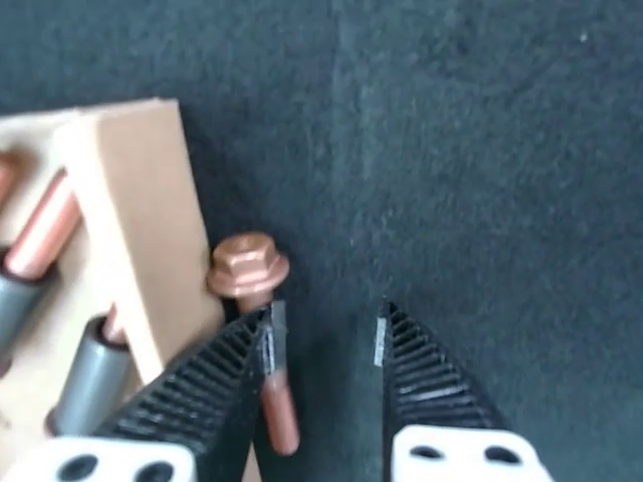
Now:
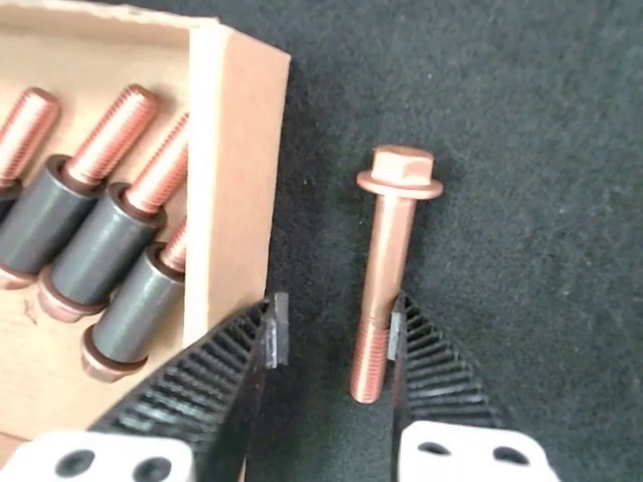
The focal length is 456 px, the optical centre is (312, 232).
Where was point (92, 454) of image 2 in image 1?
on the gripper
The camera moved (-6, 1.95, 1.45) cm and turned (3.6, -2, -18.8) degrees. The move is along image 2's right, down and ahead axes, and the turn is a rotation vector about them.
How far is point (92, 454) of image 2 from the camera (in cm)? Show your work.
Same point in image 1: it moves with the camera, so can't triangulate
Depth ≈ 7.4 cm
